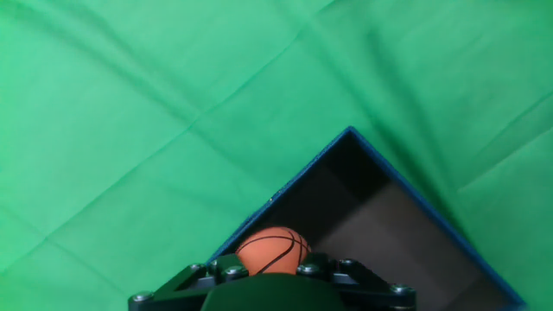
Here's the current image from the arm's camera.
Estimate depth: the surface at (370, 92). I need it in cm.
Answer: Approximately 37.5 centimetres.
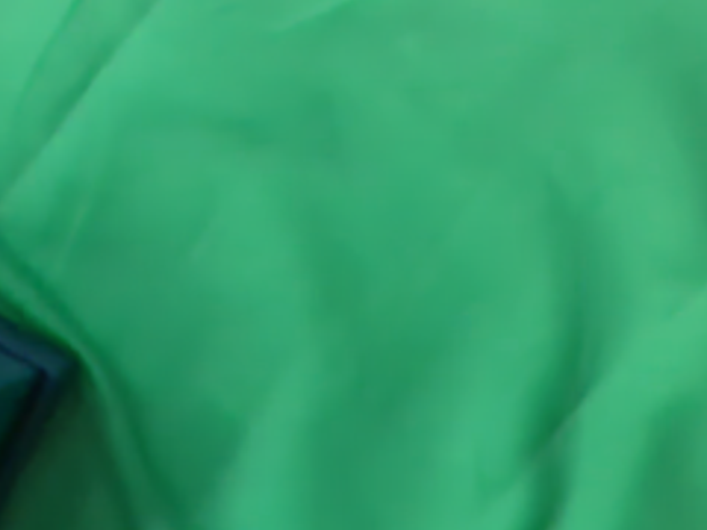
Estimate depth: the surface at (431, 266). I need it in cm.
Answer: Approximately 40.9 centimetres.
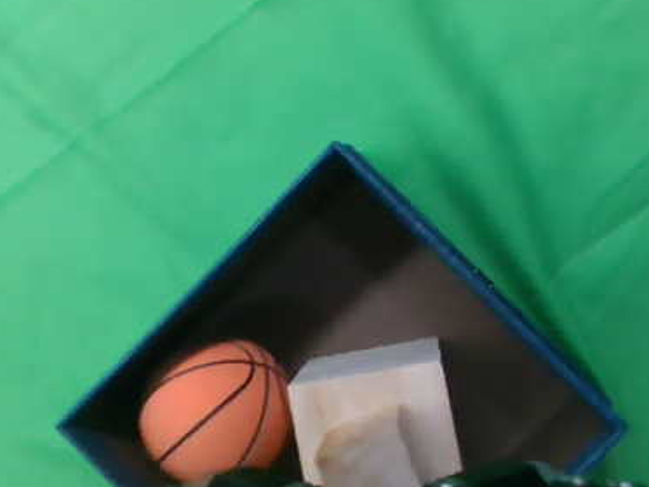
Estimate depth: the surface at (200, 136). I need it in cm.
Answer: Approximately 35.8 centimetres.
